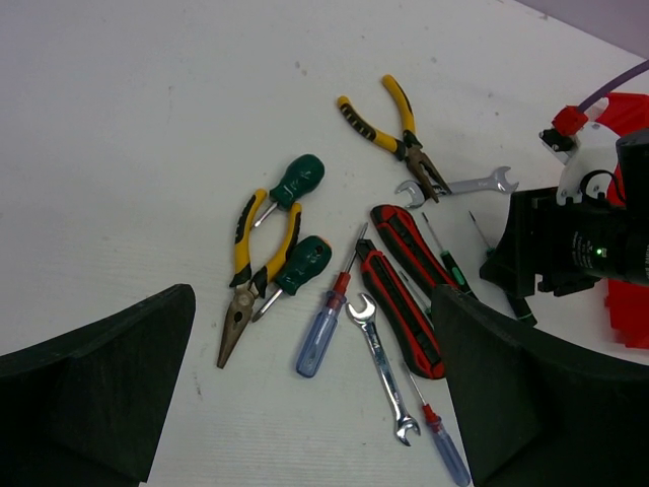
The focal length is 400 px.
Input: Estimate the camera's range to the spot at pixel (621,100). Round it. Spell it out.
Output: twenty inches
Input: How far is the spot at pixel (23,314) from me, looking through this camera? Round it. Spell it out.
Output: twelve inches
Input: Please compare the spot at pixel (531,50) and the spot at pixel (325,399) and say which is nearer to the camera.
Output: the spot at pixel (325,399)
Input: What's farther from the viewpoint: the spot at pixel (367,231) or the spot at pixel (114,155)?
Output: the spot at pixel (367,231)
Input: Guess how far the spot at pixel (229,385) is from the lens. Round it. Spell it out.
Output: thirteen inches
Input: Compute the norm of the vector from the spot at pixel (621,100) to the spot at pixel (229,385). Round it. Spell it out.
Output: twenty-three inches
